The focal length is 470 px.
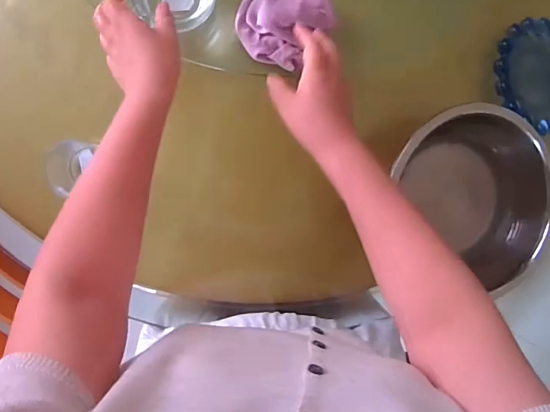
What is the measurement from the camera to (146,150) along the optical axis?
403 mm

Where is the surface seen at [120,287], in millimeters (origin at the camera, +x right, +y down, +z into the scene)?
(-122, 68, 361)

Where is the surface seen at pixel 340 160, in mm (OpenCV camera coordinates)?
(61, -42, 435)

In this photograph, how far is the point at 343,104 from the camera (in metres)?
0.47

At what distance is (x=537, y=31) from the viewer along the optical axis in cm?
59.0

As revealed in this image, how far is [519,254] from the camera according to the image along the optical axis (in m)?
0.58

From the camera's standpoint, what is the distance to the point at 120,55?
1.414 feet

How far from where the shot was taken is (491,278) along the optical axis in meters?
0.59

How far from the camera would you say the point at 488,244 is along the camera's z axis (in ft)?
1.90

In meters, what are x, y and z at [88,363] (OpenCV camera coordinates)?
(-0.127, 0.115, 0.300)

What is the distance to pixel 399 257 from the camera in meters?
0.40

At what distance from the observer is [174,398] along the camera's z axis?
10.87 inches
